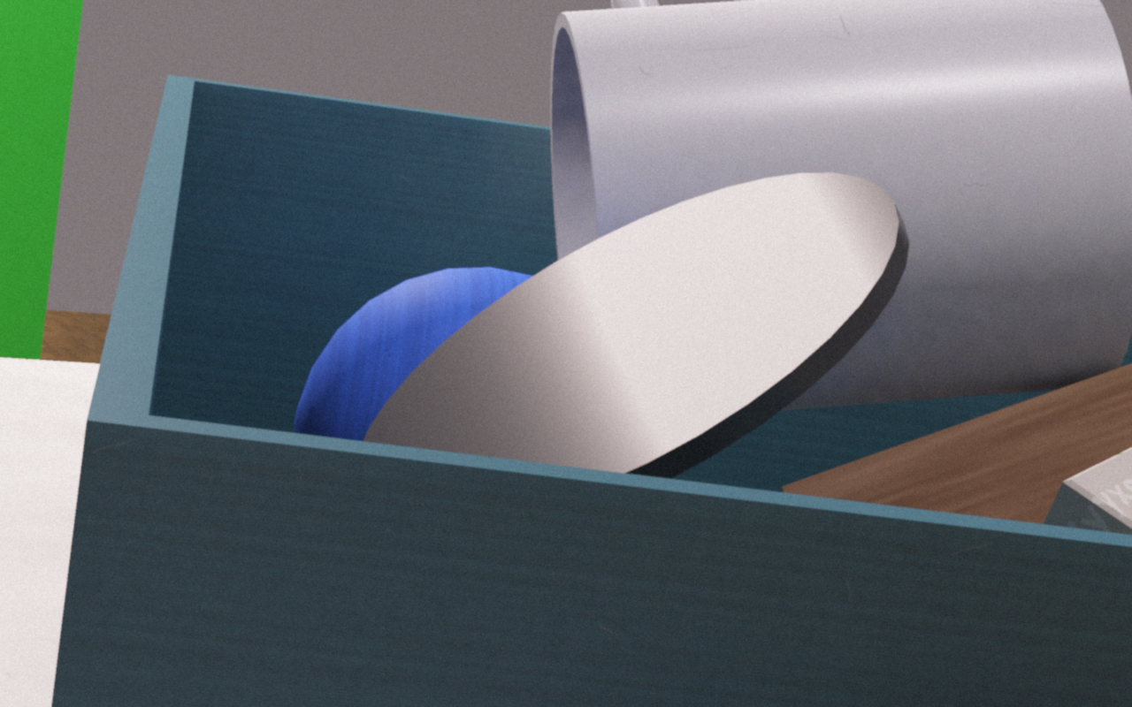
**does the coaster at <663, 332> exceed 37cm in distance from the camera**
yes

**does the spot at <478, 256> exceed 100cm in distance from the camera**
no

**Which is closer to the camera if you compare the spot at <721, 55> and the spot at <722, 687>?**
the spot at <722, 687>

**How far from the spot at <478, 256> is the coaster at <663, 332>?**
about 24.8cm

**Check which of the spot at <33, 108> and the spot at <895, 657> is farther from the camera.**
the spot at <33, 108>

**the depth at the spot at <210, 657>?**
about 32.1cm

